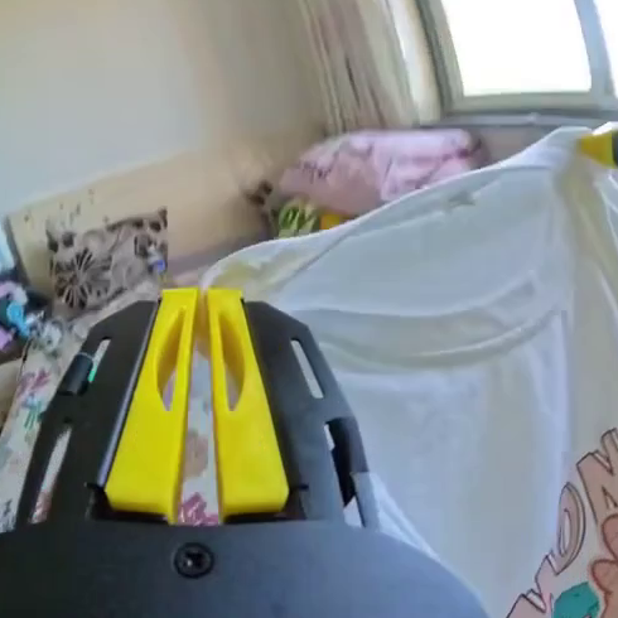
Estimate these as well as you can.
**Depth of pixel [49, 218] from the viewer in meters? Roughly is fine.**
1.7 metres

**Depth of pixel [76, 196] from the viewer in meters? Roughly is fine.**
1.7 metres

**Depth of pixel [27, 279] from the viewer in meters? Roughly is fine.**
1.7 metres

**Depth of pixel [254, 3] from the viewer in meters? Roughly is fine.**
1.8 metres

